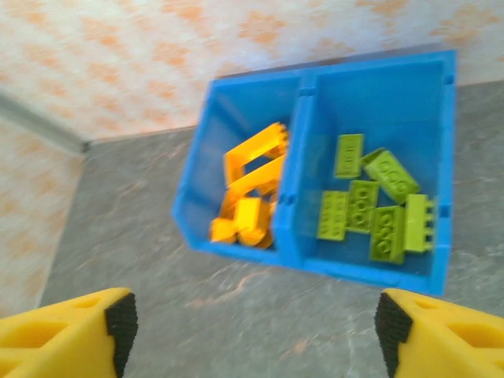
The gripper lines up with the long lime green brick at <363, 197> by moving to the right.
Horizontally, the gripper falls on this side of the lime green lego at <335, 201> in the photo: left
